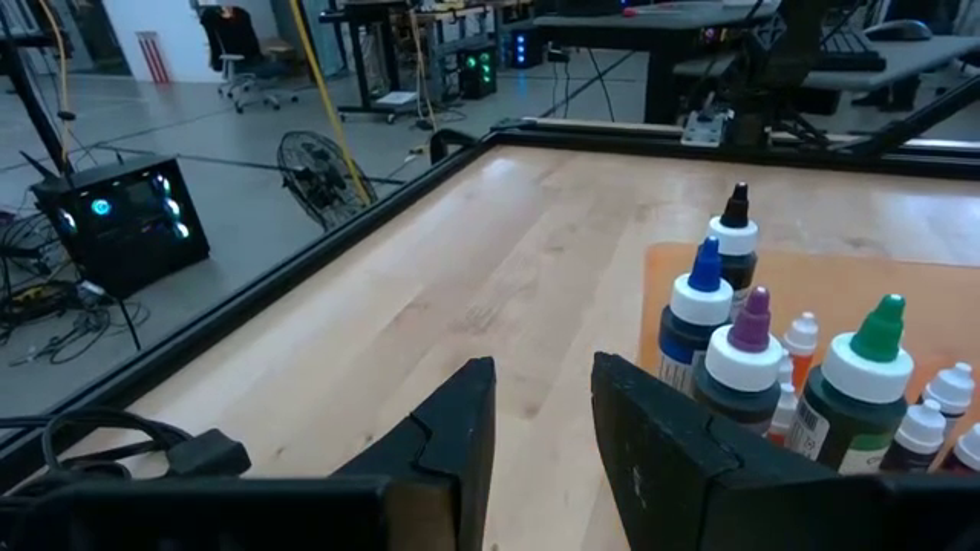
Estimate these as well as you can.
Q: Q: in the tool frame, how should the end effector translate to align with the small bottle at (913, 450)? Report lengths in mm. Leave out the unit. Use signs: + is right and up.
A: [+189, -101]
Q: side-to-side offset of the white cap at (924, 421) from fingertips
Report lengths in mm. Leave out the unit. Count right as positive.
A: +191
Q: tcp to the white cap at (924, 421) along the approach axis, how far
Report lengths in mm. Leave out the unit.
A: 97
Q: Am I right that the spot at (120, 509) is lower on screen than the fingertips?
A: yes
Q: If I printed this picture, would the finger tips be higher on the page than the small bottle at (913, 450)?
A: yes
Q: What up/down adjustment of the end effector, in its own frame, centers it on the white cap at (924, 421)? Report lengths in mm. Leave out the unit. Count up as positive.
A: -85
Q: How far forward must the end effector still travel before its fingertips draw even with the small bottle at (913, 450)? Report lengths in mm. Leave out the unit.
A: 96
